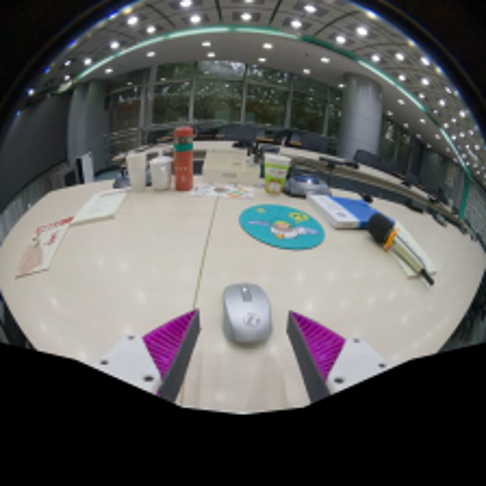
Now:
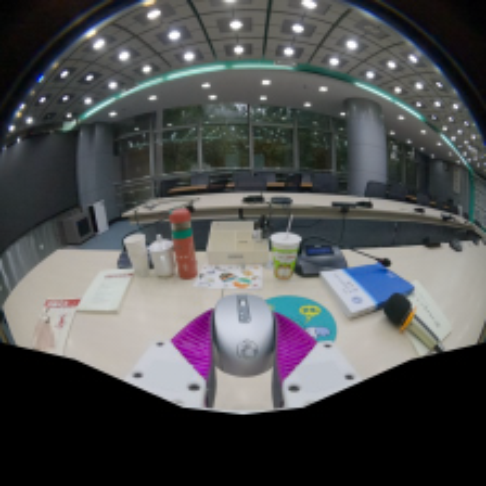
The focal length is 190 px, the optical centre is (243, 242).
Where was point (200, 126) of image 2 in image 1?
[194, 82]
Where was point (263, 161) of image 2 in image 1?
[253, 119]
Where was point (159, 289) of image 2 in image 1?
[156, 198]
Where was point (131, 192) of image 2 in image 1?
[118, 142]
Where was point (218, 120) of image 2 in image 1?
[212, 76]
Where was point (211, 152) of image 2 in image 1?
[201, 109]
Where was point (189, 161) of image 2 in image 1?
[178, 115]
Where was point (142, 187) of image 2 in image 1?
[128, 139]
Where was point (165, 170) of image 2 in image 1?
[154, 122]
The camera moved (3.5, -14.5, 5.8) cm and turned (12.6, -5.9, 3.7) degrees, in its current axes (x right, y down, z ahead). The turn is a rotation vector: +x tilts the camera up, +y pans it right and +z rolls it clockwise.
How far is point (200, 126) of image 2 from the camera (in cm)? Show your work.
In image 1: (194, 82)
Lens distortion: too large to triangulate
Depth ≈ 432.6 cm
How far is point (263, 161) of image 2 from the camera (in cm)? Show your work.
In image 1: (253, 119)
Lens distortion: too large to triangulate
Depth ≈ 490.0 cm
